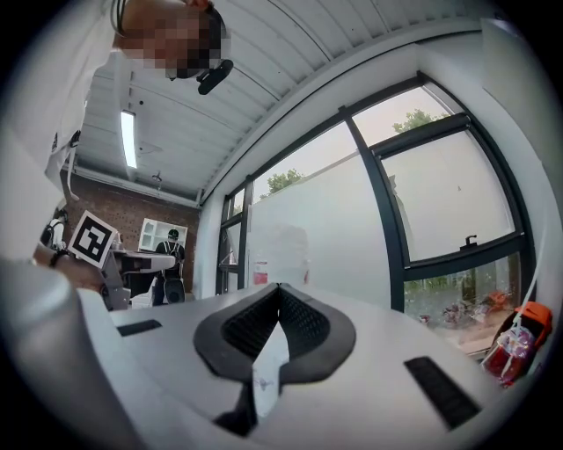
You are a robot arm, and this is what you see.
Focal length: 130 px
Q: Does the bottle located at x=280, y=256 lie beyond 3.3 feet of the camera? Yes or no?
A: no
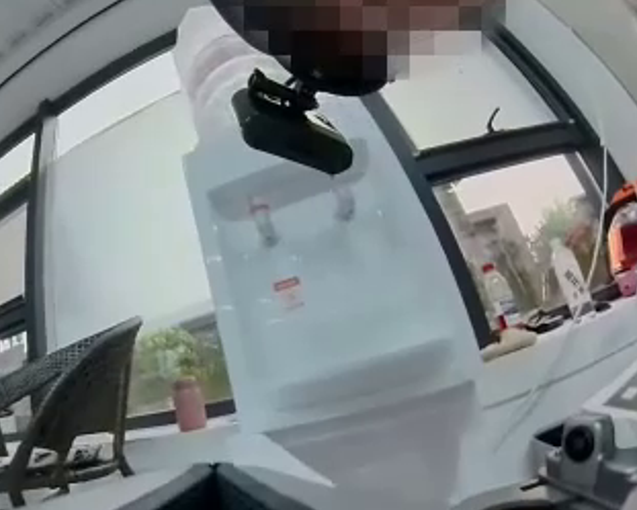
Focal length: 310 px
Q: Does pixel x=283, y=273 lie beyond 2.7 feet of the camera? Yes or no?
A: no
